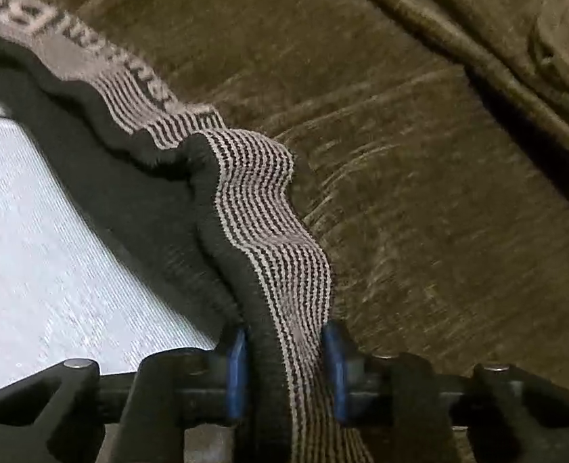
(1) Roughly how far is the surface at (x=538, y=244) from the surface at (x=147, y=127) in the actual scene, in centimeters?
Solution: 21.5 cm
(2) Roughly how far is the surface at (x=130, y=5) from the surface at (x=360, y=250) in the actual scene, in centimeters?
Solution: 17.5 cm
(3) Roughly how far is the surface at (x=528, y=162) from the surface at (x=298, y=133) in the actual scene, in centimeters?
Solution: 14.7 cm
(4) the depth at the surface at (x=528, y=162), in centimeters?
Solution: 28.1 cm
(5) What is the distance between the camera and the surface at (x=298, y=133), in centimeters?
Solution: 24.3 cm
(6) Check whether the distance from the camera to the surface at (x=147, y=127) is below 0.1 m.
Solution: no
